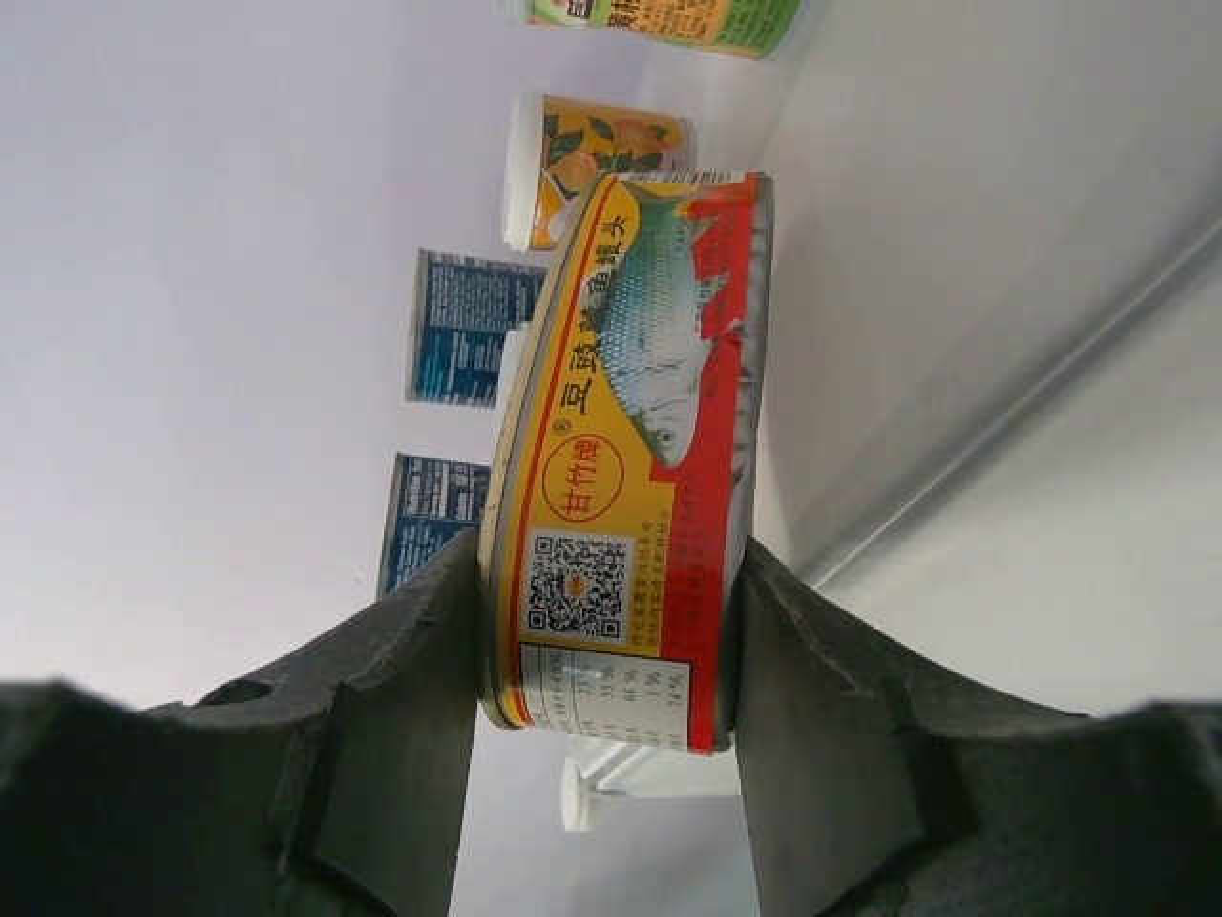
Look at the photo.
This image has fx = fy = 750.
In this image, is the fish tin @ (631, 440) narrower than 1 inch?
no

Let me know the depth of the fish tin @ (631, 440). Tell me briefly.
Relative to the camera, the fish tin @ (631, 440) sits at a depth of 5.2 inches.

